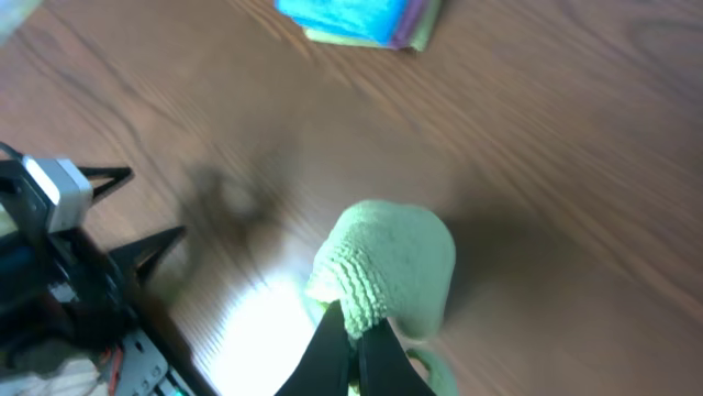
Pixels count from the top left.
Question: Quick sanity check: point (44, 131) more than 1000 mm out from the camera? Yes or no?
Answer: No

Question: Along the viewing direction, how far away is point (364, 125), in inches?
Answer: Its depth is about 17.6 in.

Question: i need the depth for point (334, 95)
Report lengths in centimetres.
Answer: 46.5 cm or so.

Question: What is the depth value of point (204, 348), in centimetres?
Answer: 42.2 cm or so.

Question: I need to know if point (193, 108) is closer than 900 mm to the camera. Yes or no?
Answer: Yes

